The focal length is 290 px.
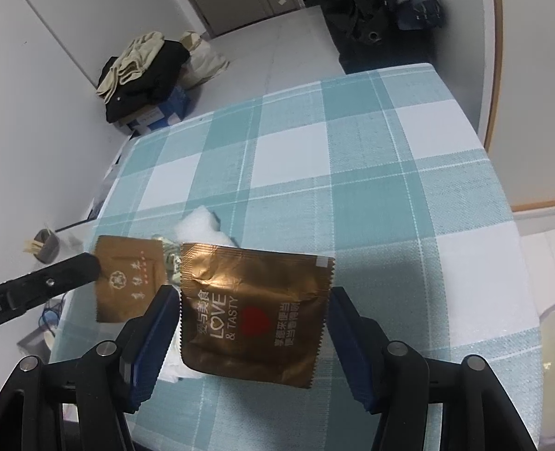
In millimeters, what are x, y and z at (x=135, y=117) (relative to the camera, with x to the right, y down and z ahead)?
(-678, -522, 1183)

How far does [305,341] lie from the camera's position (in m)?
0.11

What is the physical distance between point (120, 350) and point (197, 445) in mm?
136

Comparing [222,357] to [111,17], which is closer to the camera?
[222,357]

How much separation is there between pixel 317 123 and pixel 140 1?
6.638 feet

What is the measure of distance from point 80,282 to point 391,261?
0.20 meters

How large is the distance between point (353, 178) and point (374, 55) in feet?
0.93

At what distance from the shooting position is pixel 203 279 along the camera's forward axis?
0.11m

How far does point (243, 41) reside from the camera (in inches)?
68.50

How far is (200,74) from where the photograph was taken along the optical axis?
140.9 cm

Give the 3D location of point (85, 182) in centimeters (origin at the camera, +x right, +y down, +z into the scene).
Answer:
(-82.5, -18.2, 102.2)

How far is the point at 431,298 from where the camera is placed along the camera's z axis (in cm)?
15.2

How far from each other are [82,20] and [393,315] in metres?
1.71

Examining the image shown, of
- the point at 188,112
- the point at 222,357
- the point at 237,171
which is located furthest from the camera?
the point at 188,112

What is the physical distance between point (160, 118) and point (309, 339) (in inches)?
56.07

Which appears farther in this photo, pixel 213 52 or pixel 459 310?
pixel 213 52

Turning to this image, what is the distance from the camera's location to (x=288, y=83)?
1.16 metres

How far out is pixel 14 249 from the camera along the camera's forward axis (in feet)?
2.25

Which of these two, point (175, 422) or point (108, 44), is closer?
point (175, 422)

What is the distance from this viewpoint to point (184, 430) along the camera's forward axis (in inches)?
6.07

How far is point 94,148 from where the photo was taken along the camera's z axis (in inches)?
42.45

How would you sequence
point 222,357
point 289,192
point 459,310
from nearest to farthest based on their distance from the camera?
1. point 222,357
2. point 459,310
3. point 289,192

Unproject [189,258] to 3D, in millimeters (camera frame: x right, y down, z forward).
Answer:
(-36, 14, 112)
